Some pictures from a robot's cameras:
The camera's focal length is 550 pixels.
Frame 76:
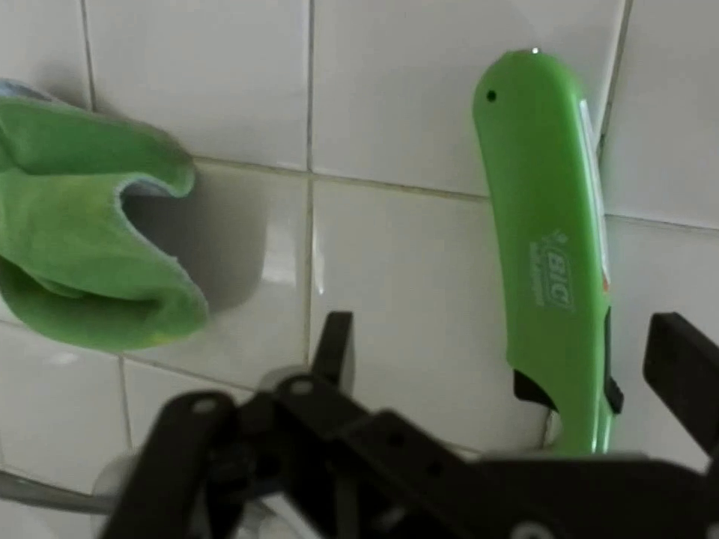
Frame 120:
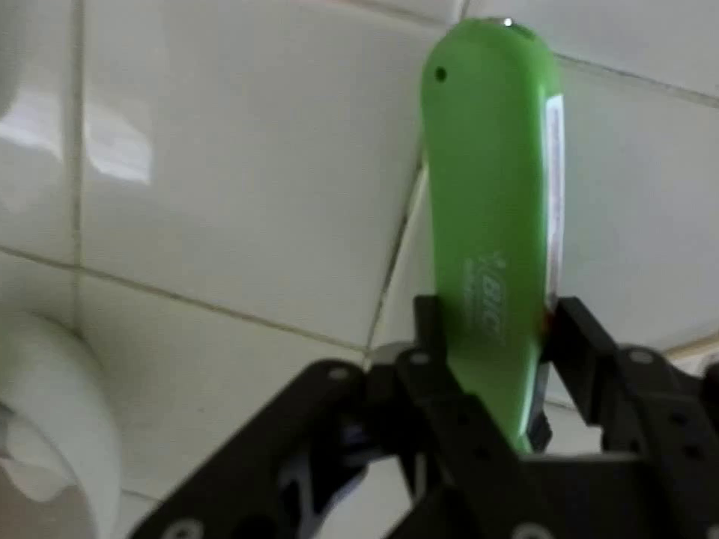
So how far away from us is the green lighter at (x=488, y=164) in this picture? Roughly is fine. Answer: 139 mm
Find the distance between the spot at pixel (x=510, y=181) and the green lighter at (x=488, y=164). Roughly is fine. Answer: 7 mm
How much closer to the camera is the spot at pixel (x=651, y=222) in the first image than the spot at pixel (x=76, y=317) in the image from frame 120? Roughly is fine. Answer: 35 mm
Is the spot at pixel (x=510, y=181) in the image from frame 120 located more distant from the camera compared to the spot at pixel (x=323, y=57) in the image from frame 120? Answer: no
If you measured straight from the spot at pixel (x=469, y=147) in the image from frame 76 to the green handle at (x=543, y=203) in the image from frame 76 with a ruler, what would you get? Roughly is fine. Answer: 43 mm
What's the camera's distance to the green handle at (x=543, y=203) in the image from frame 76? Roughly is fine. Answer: 174 mm
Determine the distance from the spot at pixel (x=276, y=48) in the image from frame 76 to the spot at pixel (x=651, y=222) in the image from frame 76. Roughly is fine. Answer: 158 mm
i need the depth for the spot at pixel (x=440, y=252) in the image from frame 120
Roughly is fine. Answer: 160 mm
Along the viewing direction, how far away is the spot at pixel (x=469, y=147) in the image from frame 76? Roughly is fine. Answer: 204 mm
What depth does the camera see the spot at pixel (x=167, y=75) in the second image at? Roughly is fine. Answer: 175 mm
